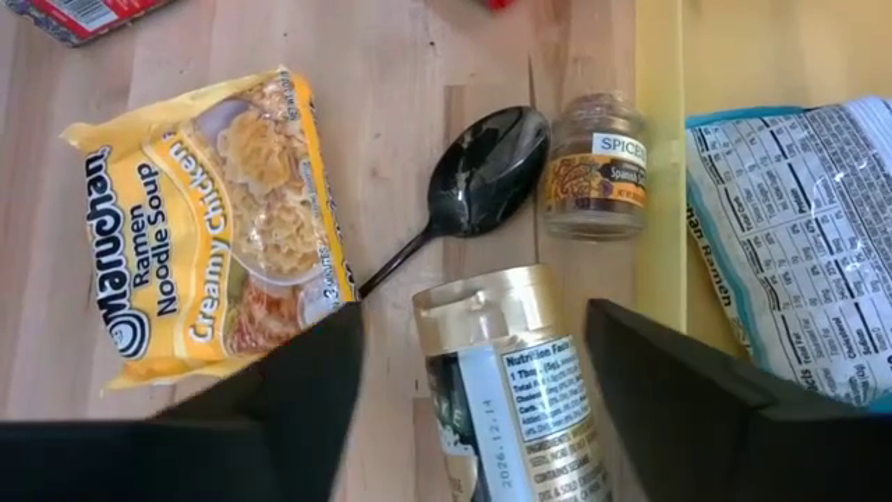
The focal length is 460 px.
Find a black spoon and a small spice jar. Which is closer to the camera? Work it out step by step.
Black spoon: pixel (474, 181), depth ≈ 20.4 cm
Small spice jar: pixel (600, 165), depth ≈ 17.9 cm
Depths: 17.9 < 20.4
Closer to the camera: small spice jar
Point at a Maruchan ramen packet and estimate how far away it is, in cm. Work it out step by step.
Location: (209, 222)
Opposite edges: (93, 258), (332, 204)
Apparent span = √((332 - 93)² + (258 - 204)²) = 245 px
Actual span ≈ 10.7 cm
Distance = focal length · actual span / apparent span = 460 · 10.7 / 245 = 20.1 cm
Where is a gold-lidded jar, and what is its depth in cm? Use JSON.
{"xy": [509, 370], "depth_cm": 15.1}
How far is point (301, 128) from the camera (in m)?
0.20
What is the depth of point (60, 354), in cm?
23.1
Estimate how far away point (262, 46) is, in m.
0.25
